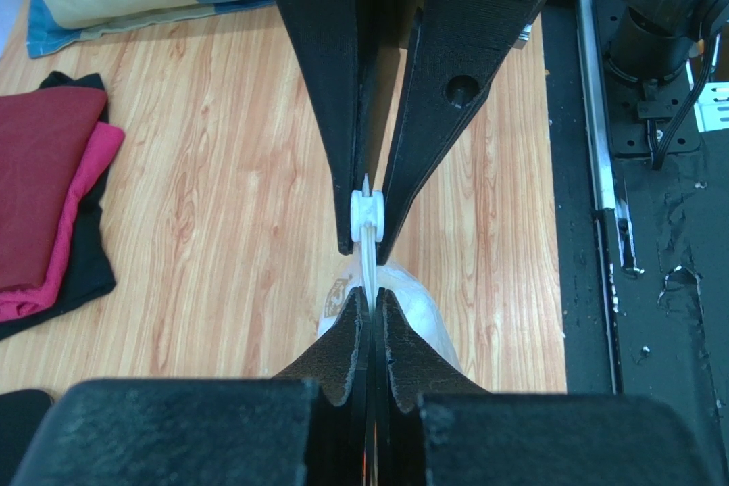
> Are the gripper and the white slider located at (369, 213) aligned to within 1 centimeter?
no
> Range to the white slider located at (369, 213)? Give it in centimetres.
13.4
